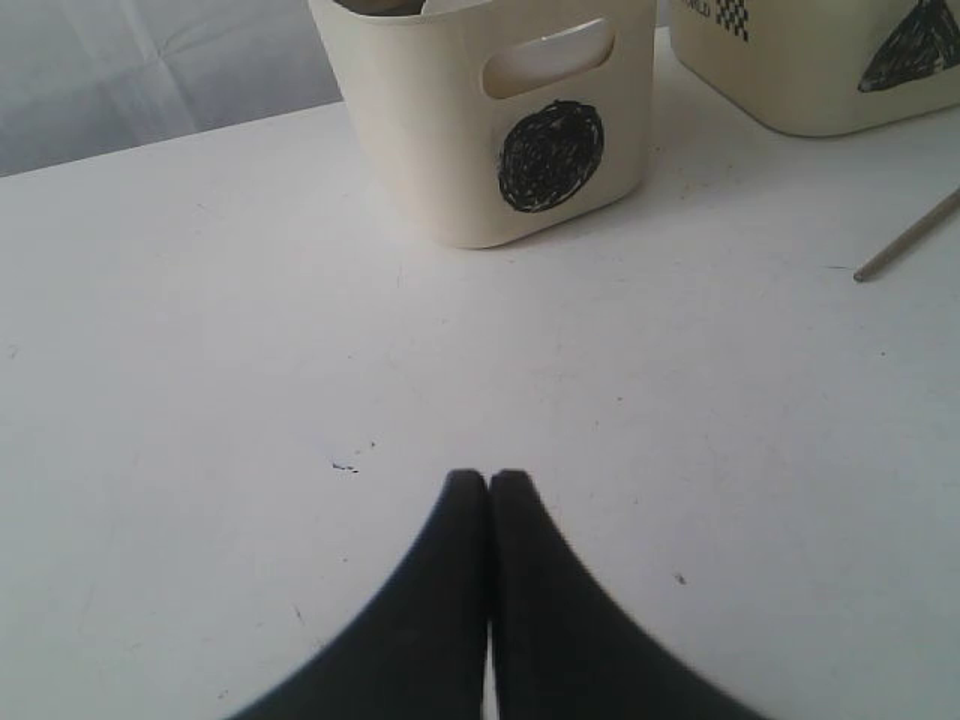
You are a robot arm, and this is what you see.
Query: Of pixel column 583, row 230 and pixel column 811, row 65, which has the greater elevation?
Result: pixel column 811, row 65
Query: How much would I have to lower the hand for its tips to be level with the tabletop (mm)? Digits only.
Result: 151
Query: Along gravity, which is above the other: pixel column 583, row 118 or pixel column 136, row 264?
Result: pixel column 583, row 118
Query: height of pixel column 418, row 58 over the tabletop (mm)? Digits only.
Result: 133
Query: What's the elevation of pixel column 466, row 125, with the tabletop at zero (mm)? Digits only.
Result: 91
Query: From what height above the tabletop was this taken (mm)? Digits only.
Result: 249
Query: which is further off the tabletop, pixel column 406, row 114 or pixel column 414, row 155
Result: pixel column 406, row 114
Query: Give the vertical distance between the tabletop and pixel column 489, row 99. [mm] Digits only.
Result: 102
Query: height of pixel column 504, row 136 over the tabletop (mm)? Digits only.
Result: 78
